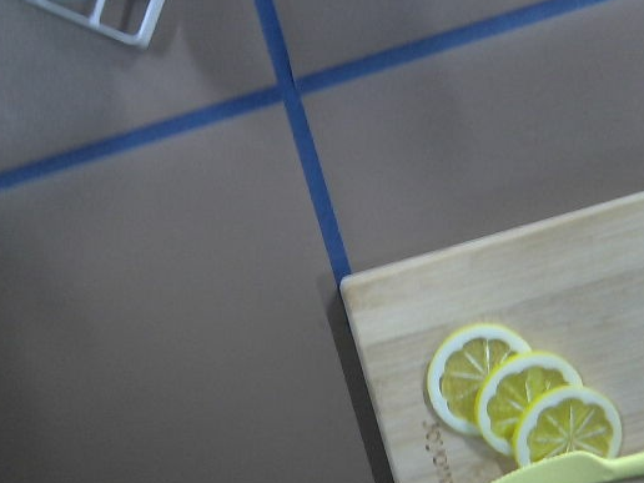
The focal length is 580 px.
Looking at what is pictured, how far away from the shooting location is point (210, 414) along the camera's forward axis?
0.334 metres

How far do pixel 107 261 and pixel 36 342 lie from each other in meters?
0.064

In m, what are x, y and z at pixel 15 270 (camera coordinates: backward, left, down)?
(-0.332, 0.178, 0.017)

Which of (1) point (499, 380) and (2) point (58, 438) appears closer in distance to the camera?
(1) point (499, 380)

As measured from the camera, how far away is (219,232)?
0.331 m

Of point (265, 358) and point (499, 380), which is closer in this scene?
point (499, 380)

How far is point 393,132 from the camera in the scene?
33.0 centimetres

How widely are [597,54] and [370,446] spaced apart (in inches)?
10.01

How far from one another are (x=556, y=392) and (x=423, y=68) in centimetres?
19.1

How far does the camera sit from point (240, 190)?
1.086 ft

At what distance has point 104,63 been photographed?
0.328 meters

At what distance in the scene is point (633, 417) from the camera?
32.3cm

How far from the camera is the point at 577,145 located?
330mm

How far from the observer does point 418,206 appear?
331 mm

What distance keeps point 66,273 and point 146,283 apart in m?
0.047

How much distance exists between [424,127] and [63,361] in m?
0.248

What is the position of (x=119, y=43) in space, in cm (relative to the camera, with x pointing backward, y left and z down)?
(-32.7, 11.4, -11.2)

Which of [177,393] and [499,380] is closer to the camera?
[499,380]

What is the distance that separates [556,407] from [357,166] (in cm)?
17.0

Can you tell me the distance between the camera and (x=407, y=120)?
330 millimetres

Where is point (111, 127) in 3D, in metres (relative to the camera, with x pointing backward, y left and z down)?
(-0.329, 0.120, -0.065)
